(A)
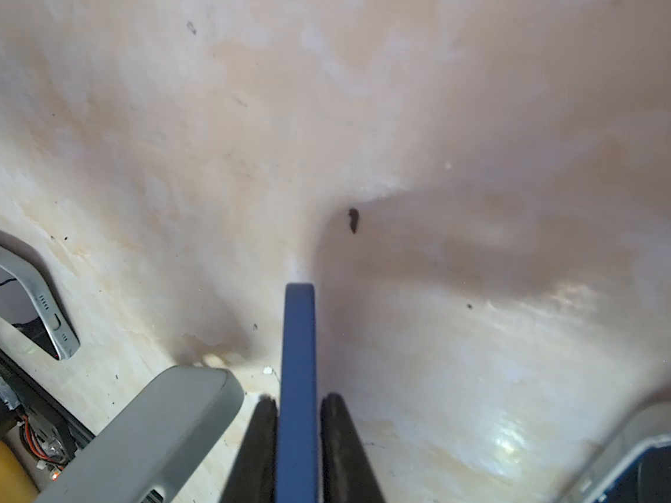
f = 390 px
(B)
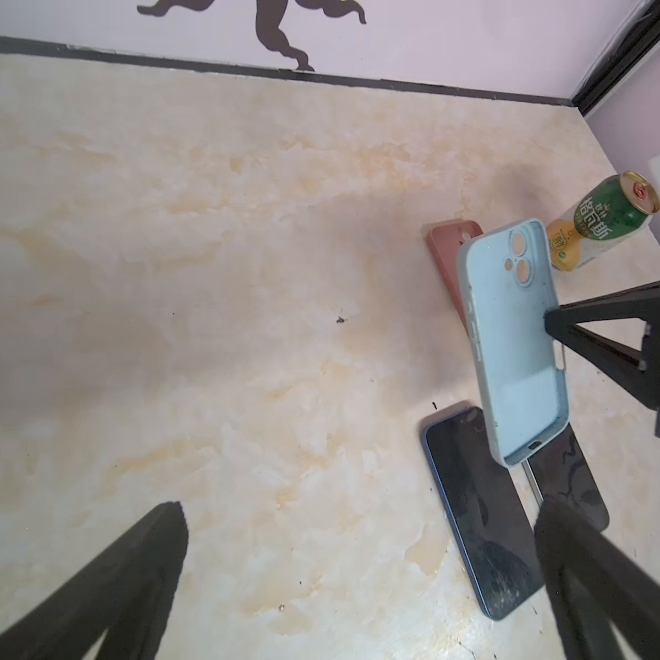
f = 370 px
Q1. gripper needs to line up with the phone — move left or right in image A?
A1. left

